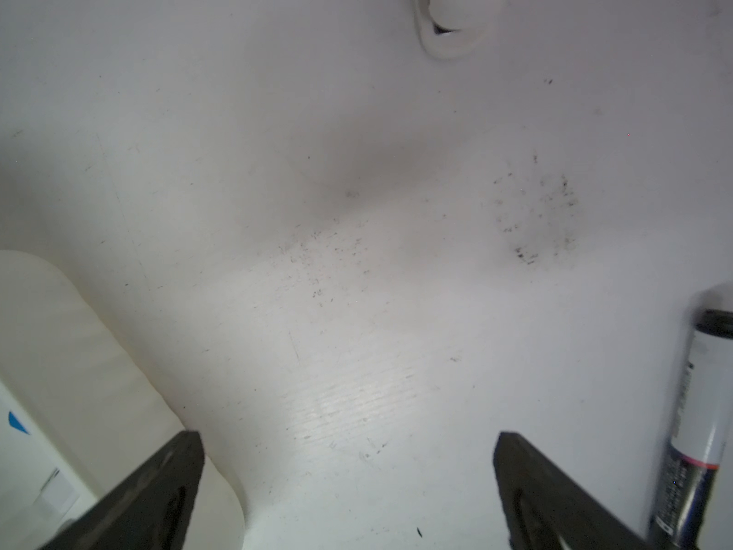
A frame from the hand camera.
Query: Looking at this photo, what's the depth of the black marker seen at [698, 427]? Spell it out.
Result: One hundred fifty-five millimetres.
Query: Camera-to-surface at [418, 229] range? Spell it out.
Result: One hundred fifty-five millimetres.
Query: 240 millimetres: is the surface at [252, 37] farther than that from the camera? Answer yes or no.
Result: No.
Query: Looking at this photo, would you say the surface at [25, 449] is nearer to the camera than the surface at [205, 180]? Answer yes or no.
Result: No.
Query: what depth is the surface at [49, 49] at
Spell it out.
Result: One hundred forty-three millimetres.
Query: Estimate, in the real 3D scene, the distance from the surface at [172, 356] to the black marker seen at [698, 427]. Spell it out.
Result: Two hundred sixty-five millimetres.
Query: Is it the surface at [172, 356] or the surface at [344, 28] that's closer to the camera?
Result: The surface at [344, 28].
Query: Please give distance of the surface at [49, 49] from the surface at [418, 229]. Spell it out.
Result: Two hundred eight millimetres.
